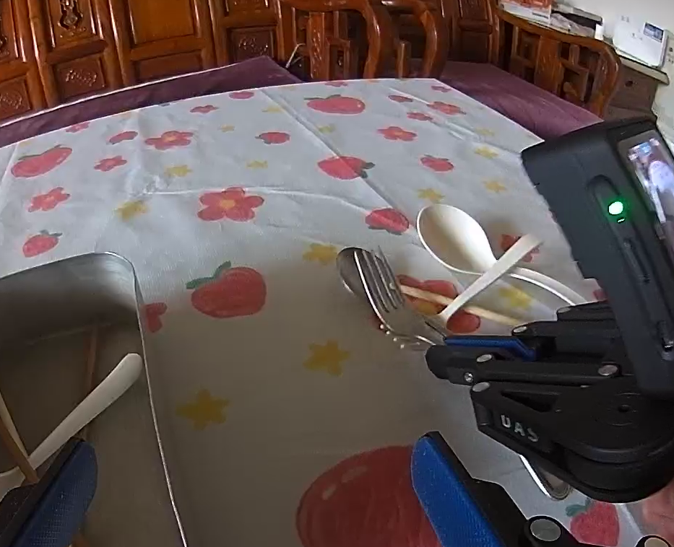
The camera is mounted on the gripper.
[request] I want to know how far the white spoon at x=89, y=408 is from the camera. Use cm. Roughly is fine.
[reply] 19
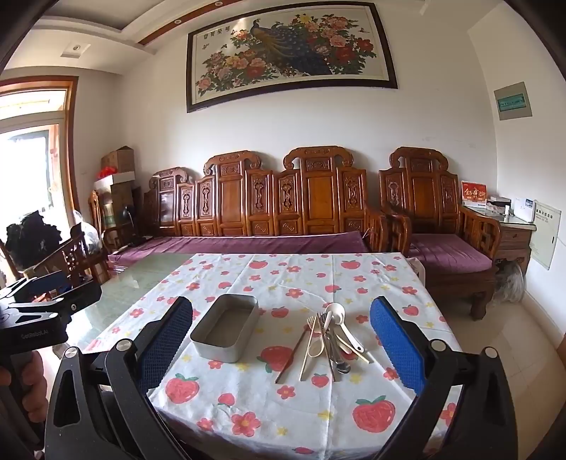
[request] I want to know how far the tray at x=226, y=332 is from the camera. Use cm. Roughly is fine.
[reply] 53
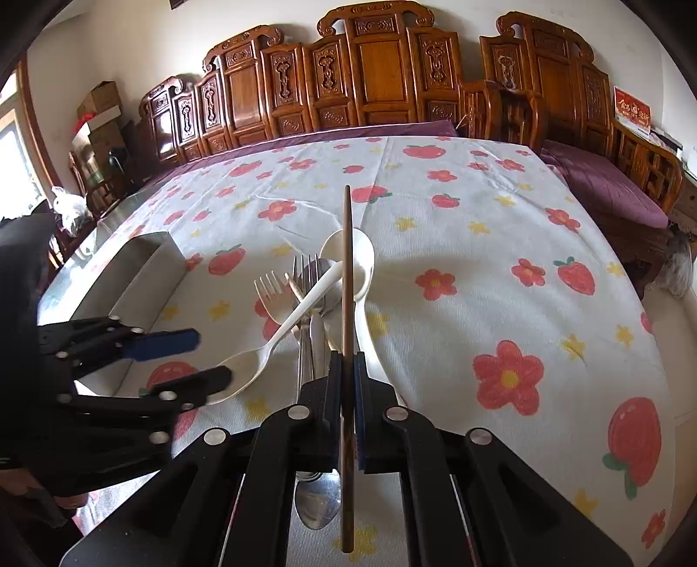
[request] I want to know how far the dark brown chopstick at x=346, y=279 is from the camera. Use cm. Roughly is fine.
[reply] 14
